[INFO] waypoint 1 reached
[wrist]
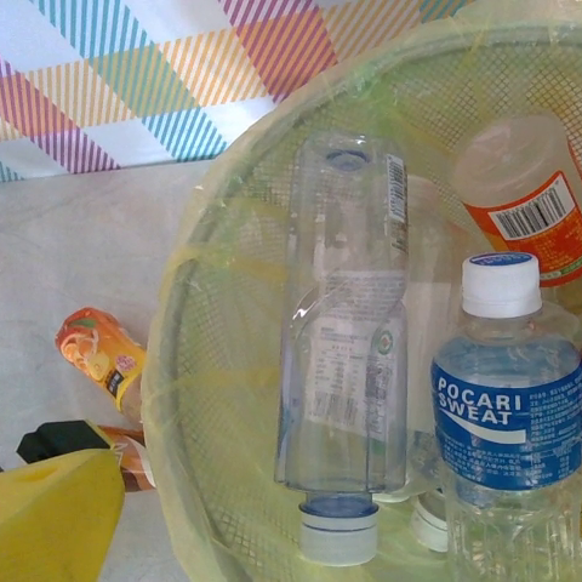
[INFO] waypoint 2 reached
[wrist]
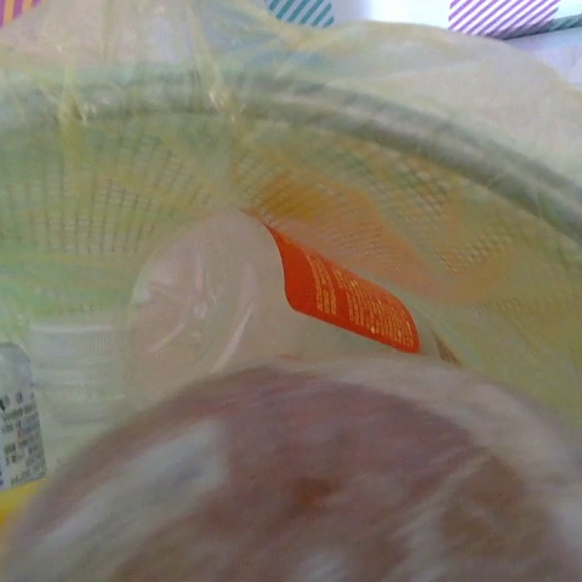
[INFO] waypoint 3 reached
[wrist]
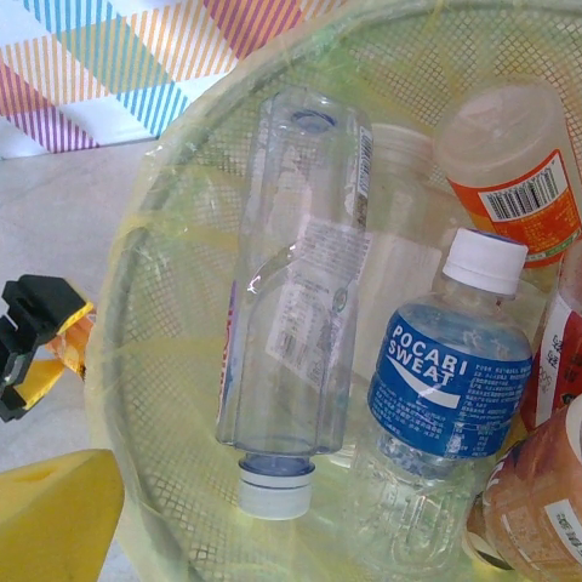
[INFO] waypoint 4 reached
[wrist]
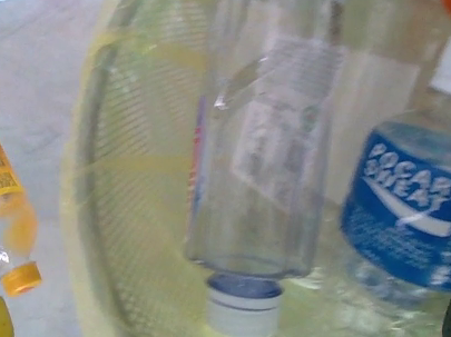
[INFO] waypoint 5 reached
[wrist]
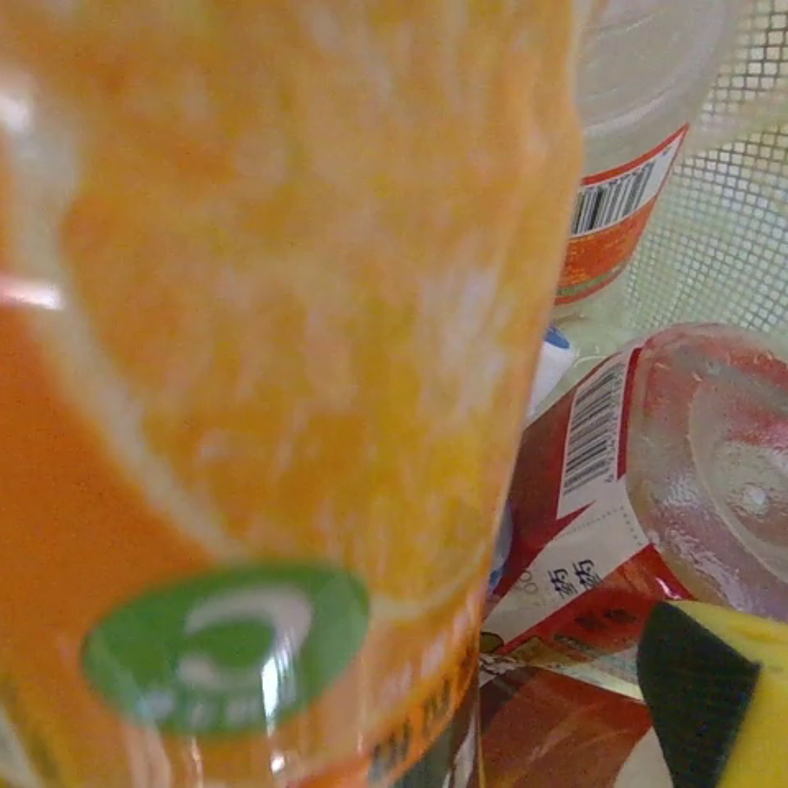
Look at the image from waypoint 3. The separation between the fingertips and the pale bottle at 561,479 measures 2.9 inches.
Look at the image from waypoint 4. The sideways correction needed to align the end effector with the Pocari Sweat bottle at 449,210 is 3.0 inches to the right.
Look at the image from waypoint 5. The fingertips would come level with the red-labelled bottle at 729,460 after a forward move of 1.4 inches.
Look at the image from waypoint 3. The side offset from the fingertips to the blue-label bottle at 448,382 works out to 1.4 inches to the right.
